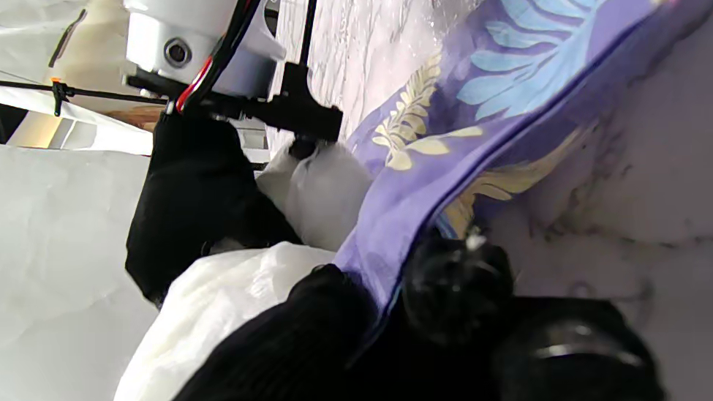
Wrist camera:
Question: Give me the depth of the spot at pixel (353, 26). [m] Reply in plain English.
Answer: In this image, the depth of the spot at pixel (353, 26) is roughly 0.425 m.

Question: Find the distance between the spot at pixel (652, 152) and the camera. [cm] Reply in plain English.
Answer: From where the picture was taken, the spot at pixel (652, 152) is about 13.5 cm away.

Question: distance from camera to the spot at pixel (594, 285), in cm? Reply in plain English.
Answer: The estimated depth of the spot at pixel (594, 285) from the camera is 14.8 cm.

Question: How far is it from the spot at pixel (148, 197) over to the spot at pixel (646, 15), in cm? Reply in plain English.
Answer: From the spot at pixel (148, 197) to the spot at pixel (646, 15) it is 22.1 cm.

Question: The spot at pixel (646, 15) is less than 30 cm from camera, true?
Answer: Yep.

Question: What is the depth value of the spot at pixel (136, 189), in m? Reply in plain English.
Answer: The z-distance from the camera to the spot at pixel (136, 189) is 0.755 m.

